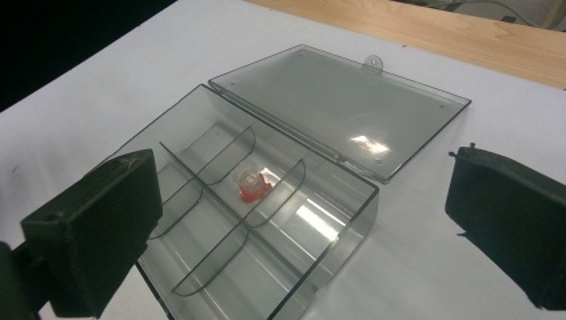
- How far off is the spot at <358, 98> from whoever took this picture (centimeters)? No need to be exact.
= 26
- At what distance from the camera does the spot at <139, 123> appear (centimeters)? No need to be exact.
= 32
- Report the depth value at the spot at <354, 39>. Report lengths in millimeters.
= 315
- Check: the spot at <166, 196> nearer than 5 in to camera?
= nope
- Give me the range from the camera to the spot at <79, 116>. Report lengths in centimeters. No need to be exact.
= 36
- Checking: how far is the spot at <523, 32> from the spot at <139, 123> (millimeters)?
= 410
